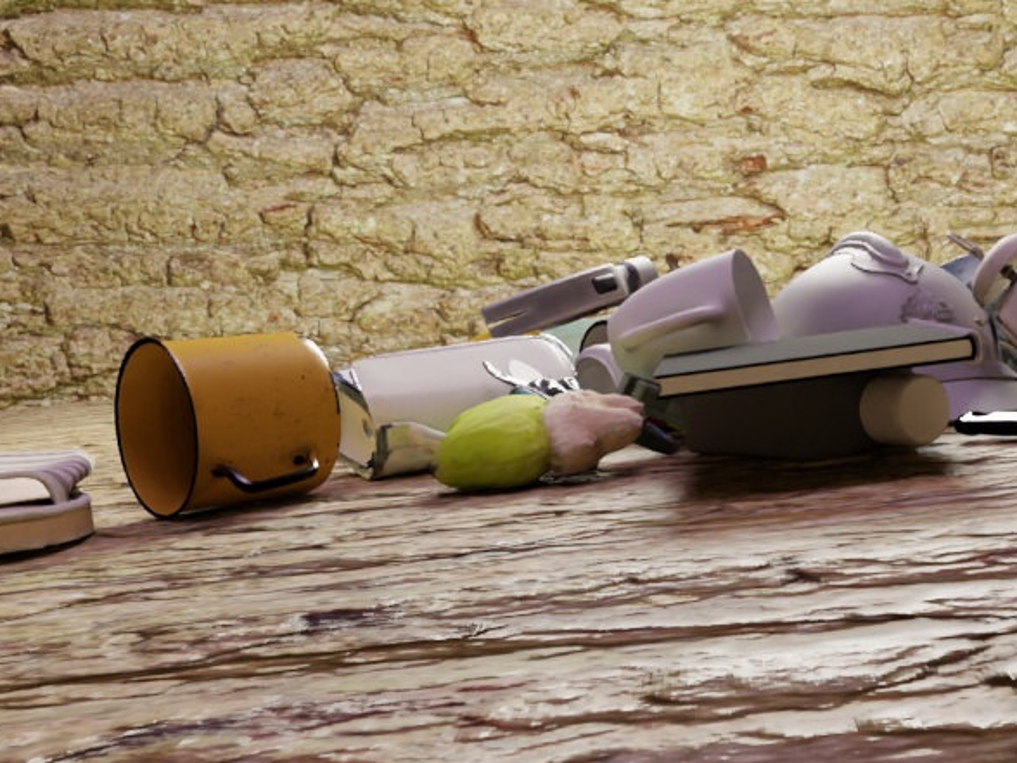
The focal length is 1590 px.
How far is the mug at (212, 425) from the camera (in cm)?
90.1
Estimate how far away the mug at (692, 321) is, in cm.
95.0
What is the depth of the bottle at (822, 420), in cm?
86.3
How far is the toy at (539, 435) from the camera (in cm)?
86.8
